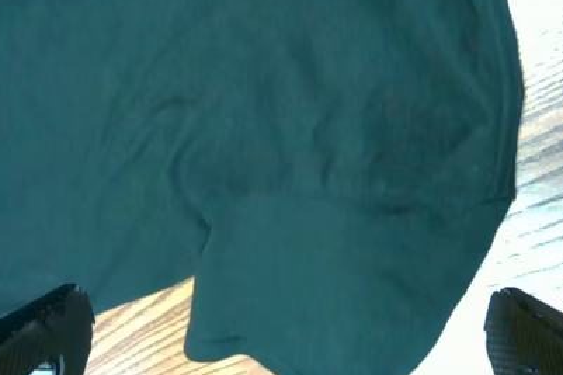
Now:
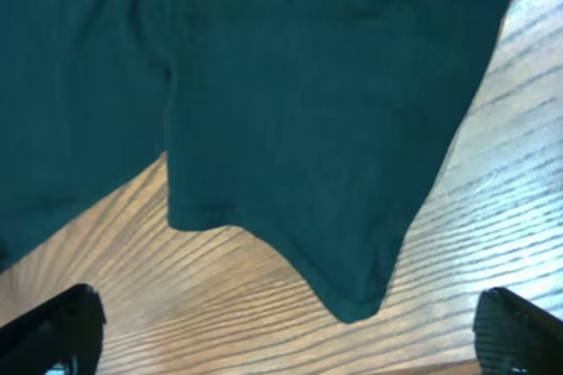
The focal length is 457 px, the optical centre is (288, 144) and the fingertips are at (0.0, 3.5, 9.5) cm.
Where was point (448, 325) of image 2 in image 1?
out of view
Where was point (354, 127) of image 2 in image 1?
[368, 293]
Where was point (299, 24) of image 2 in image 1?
[330, 205]
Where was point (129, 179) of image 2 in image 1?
[142, 296]
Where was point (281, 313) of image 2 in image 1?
out of view
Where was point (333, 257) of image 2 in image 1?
out of view
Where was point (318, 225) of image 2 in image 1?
[325, 365]
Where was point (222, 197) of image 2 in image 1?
[238, 329]
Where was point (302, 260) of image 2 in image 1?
out of view
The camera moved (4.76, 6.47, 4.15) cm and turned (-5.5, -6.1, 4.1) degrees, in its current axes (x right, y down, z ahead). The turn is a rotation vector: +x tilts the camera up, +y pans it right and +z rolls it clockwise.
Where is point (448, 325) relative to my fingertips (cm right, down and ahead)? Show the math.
In image 1: out of view, so can't triangulate
Estimated depth ≈ 24.2 cm
Right of the camera ≈ 8.6 cm
Down from the camera ≈ 9.7 cm
From the fingertips = (right, down, depth) - fingertips = (8.6, 9.7, 24.2) - (0.0, 3.5, 9.5) = (8.6, 6.2, 14.7) cm
Between the fingers? no
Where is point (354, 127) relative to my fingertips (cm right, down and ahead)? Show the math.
In image 1: (368, 293)
Lens distortion: small
With the camera's turn undone = (368, 293) rotated by (5.5, 6.1, -4.1) degrees = (426, 241)
Disparity in y = 241 - 127 = 114 px
Pixels from centre = 241 - 144 = 97 px
Depth = (focal length × move down - pixels from centre × move ahead) / disparity = (457 × 6.47 - 97 × 4.15) / 114 = (2956.79 - 402.55) / 114 = 2554.24 / 114 = 22.4 cm
Right of the camera = (x - centre x) × depth / focal length = (354 - 288) × 22.4 / 457 = 3.2 cm
Down from the camera = (y - centre y) × depth / focal length = (127 - 144) × 22.4 / 457 = -0.8 cm
From the fingertips = (right, down, depth) - fingertips = (3.2, -0.8, 22.4) - (0.0, 3.5, 9.5) = (3.2, -4.3, 12.9) cm
Between the fingers? no
